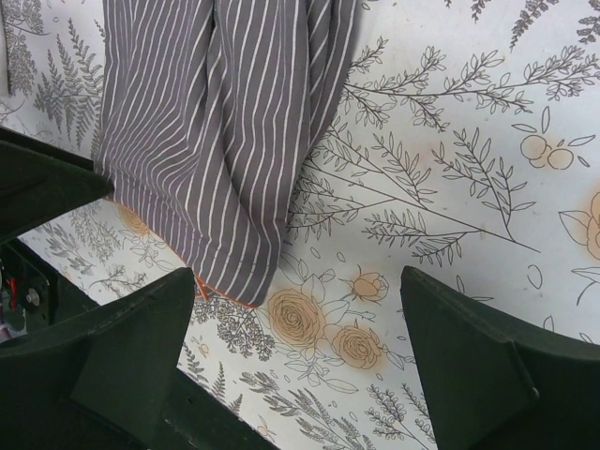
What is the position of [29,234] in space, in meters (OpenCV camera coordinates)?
(-0.272, 0.006, 0.366)

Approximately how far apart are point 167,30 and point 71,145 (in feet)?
0.50

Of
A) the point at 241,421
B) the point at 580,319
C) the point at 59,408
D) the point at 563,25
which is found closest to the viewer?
the point at 59,408

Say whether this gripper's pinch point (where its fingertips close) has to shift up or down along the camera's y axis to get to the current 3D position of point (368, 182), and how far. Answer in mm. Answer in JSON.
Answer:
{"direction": "up", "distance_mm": 42}

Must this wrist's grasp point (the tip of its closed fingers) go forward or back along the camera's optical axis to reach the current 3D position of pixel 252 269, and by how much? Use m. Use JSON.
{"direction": "forward", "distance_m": 0.033}

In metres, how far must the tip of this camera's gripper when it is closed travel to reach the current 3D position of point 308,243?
0.06

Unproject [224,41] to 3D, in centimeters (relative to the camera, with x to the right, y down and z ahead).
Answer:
(-3.7, -9.1, 17.7)

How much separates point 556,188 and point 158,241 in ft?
0.79

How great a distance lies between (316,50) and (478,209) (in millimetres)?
100

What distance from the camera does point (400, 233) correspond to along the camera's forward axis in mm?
180

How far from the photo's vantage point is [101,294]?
32.7 cm

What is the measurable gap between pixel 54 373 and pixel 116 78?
227 millimetres

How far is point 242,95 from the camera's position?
0.569ft

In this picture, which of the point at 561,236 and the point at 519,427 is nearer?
the point at 519,427

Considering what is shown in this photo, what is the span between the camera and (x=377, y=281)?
0.632 feet

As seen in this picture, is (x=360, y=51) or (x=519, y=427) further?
(x=360, y=51)

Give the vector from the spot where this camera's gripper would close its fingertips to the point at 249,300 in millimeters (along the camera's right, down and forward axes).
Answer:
(-24, 17, 39)

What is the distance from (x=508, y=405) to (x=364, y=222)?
12.2 centimetres

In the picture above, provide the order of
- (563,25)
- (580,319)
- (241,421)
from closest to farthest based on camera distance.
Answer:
(563,25) < (580,319) < (241,421)

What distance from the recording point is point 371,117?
17.3 cm

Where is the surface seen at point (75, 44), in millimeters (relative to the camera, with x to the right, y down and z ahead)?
(-162, -133, 261)

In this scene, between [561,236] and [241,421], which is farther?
[241,421]

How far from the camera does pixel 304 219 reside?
205mm

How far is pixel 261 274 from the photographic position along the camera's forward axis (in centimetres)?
18.4

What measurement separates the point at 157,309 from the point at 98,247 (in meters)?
0.24

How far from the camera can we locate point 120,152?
0.22 metres

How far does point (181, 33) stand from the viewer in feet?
0.63
